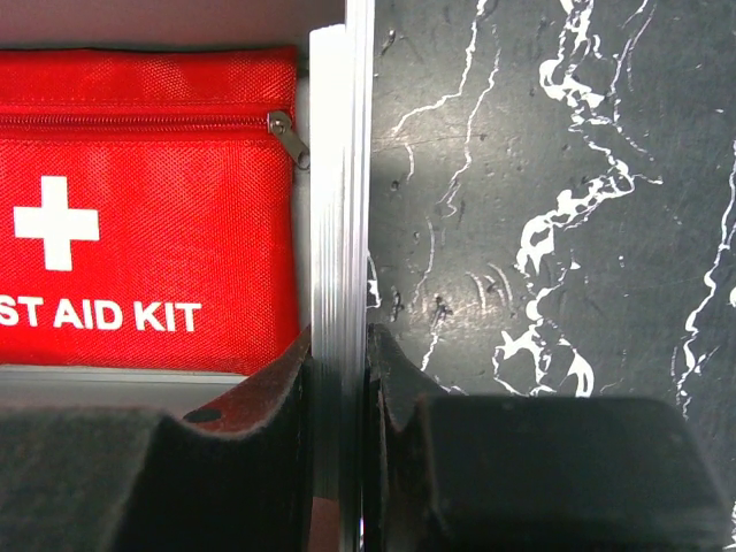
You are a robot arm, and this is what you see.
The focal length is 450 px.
is point (274, 227) closer than 33 cm to the camera
[A] No
[B] Yes
B
is point (123, 20) closer than 40 cm to the camera
[A] No
[B] Yes
B
is point (63, 176) closer than 10 cm to the camera
[A] No
[B] Yes
A
is point (422, 221) closer than 40 cm to the camera
[A] No
[B] Yes
B
